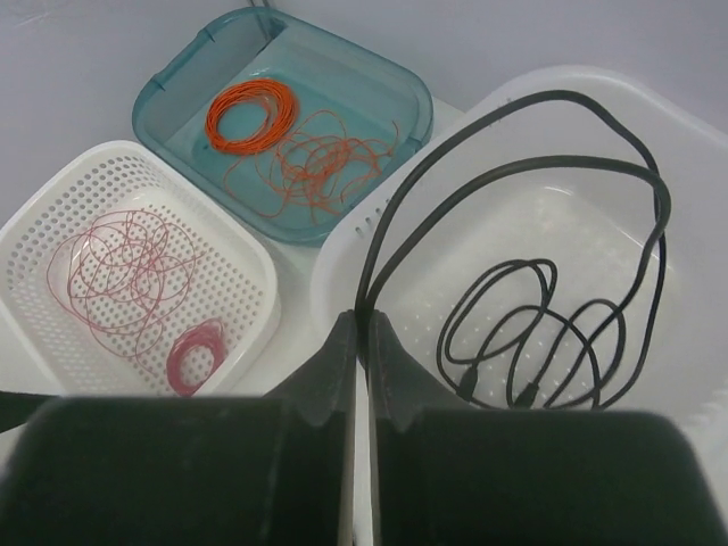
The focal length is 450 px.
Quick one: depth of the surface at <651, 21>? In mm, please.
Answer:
327
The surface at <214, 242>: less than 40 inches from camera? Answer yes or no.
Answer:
Yes
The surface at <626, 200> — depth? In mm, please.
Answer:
447
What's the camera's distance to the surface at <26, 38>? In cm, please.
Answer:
50.8
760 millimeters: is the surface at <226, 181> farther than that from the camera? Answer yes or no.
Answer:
No
